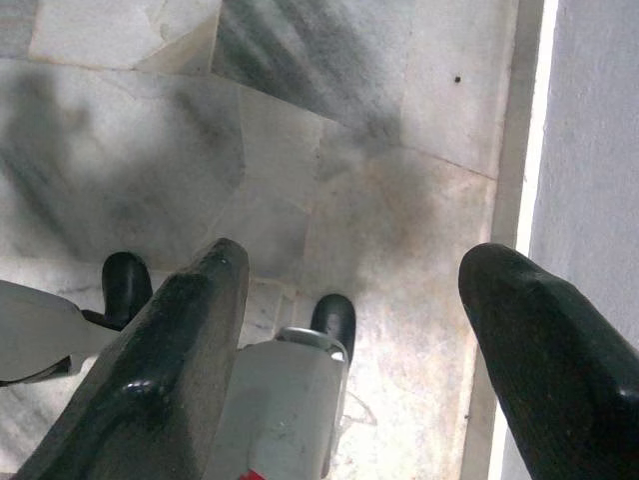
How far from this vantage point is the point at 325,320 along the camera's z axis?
607mm

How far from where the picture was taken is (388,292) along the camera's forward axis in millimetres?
643

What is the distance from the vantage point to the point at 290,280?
2.085ft

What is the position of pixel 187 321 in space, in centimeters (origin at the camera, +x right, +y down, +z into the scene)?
(-2.1, 1.3, 6.4)

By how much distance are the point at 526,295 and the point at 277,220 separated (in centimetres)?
57.9

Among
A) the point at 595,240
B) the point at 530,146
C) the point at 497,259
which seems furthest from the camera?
the point at 530,146

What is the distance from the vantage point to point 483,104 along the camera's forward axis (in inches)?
26.09

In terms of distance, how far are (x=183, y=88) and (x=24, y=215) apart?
1.039 feet

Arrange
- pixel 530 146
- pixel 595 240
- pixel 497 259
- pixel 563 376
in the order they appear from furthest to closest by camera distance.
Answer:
pixel 530 146
pixel 595 240
pixel 497 259
pixel 563 376

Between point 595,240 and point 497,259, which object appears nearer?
point 497,259

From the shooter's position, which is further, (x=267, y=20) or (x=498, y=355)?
(x=267, y=20)

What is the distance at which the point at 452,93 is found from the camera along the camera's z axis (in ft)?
2.17

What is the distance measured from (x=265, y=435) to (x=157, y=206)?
55.3cm

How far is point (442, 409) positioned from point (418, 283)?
20.1 cm

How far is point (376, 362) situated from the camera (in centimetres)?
63.8

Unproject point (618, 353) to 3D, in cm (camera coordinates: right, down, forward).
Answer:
(4.4, 1.7, 5.9)

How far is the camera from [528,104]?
60.0cm

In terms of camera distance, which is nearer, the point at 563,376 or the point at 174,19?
the point at 563,376

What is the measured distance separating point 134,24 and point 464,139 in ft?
1.86

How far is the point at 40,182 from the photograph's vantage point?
2.091 ft

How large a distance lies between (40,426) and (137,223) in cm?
33.8

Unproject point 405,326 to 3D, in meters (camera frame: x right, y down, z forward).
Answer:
(0.136, 0.142, 0.642)

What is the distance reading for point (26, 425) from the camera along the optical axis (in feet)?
2.03
